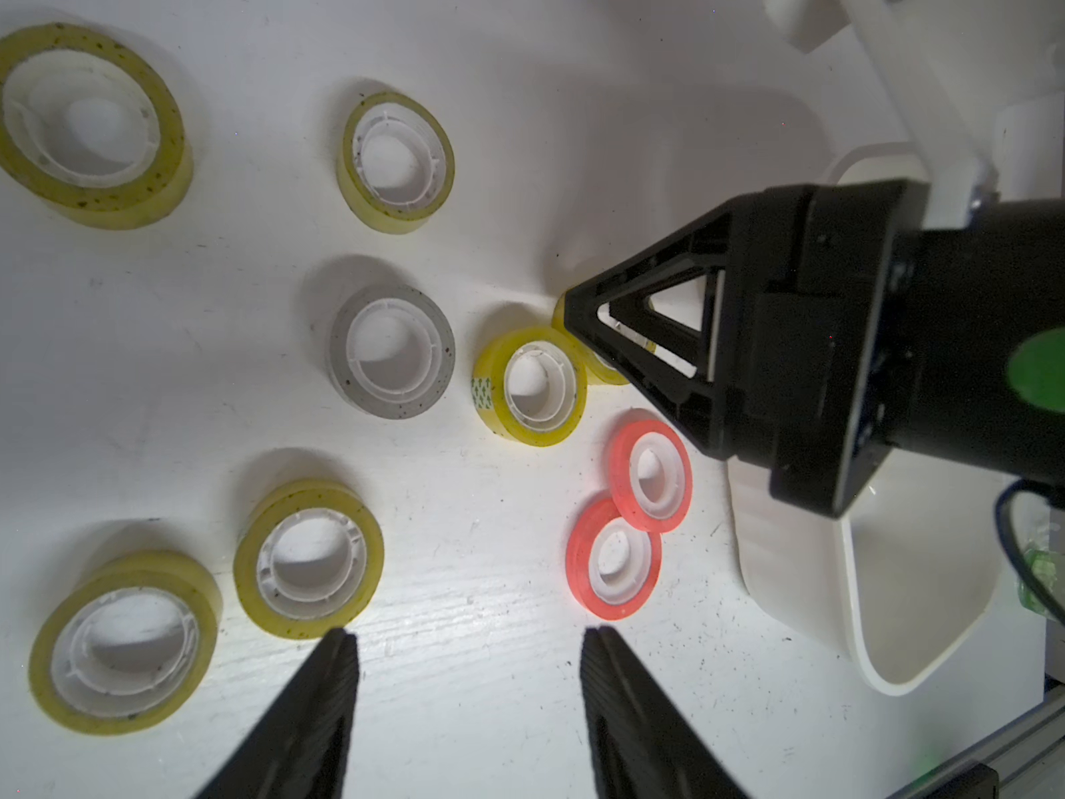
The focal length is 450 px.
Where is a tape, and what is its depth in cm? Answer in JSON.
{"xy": [56, 78], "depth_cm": 13.1}
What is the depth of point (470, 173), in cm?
19.2
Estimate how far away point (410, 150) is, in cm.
18.1
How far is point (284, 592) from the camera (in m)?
0.153
